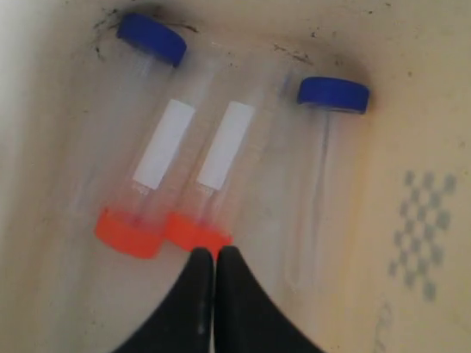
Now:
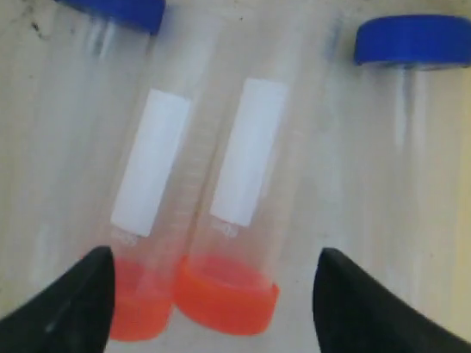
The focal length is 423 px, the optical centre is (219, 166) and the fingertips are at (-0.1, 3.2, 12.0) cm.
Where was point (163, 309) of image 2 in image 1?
[158, 239]
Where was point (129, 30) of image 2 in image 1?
[161, 62]
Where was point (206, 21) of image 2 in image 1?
[209, 62]
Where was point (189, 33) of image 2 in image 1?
[199, 68]
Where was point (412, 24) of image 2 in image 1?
[332, 83]
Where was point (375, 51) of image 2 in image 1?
[310, 96]
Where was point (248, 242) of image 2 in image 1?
[218, 201]
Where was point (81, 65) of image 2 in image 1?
[126, 79]
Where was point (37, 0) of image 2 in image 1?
[104, 34]
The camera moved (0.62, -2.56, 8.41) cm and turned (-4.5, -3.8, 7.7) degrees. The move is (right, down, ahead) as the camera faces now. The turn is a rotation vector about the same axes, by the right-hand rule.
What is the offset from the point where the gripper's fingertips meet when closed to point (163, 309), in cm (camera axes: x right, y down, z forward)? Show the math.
Match in image 1: (158, 239)
Lens distortion: small
Corrected for the turn = (158, 239) rotated by (4.5, 3.8, -7.7) degrees = (195, 210)
Disparity in y = 210 - 309 = -99 px
Pixels from centre = 210 - 166 = 44 px
Depth = (focal length × move down - pixels from centre × move ahead) / disparity = (423 × (-2.56) - 44 × 8.41) / (-99) = (-1082.88 - 370.04) / (-99) = -1452.92 / (-99) = 14.7 cm
Right of the camera = (x - centre x) × depth / focal length = (163 - 219) × 14.7 / 423 = -1.9 cm
Down from the camera = (y - centre y) × depth / focal length = (309 - 166) × 14.7 / 423 = 5.0 cm
From the fingertips = (right, down, depth) - fingertips = (-1.9, 5.0, 14.7) - (-0.1, 3.2, 12.0) = (-1.8, 1.8, 2.7) cm
Between the fingers? no
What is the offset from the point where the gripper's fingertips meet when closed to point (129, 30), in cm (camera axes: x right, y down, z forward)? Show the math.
Match in image 1: (161, 62)
Lens distortion: small
Corrected for the turn = (161, 62) rotated by (4.5, 3.8, -7.7) degrees = (173, 34)
Disparity in x = 173 - 129 = 44 px
Pixels from centre = 173 - 219 = -46 px
Depth = (focal length × move right - pixels from centre × move ahead) / disparity = (423 × 0.62 - (-46) × 8.41) / 44 = (262.26 - (-386.86)) / 44 = 649.12 / 44 = 14.8 cm
Right of the camera = (x - centre x) × depth / focal length = (129 - 219) × 14.8 / 423 = -3.1 cm
Down from the camera = (y - centre y) × depth / focal length = (30 - 166) × 14.8 / 423 = -4.8 cm
From the fingertips = (right, down, depth) - fingertips = (-3.1, -4.8, 14.8) - (-0.1, 3.2, 12.0) = (-3.0, -8.0, 2.8) cm
Between the fingers? no
